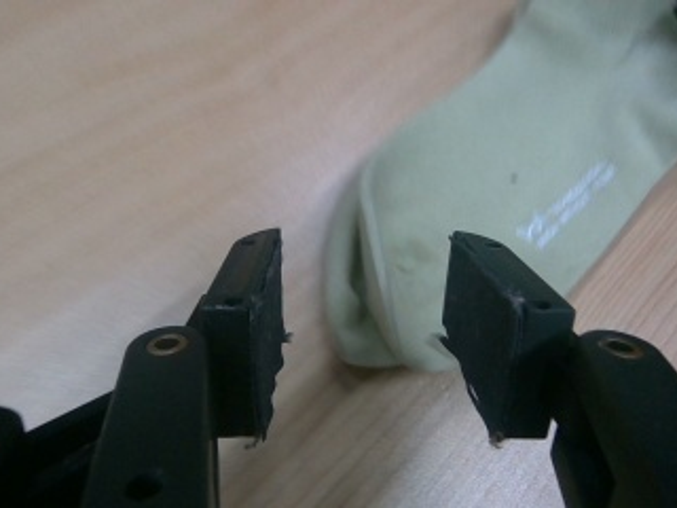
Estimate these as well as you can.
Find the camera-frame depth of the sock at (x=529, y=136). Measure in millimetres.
178 millimetres from the camera.
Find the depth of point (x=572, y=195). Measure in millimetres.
171 millimetres from the camera.
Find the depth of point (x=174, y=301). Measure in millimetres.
143 millimetres from the camera.
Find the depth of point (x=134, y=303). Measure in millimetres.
142 millimetres from the camera.
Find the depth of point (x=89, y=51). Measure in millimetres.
183 millimetres from the camera.
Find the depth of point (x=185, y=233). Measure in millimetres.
153 millimetres from the camera.
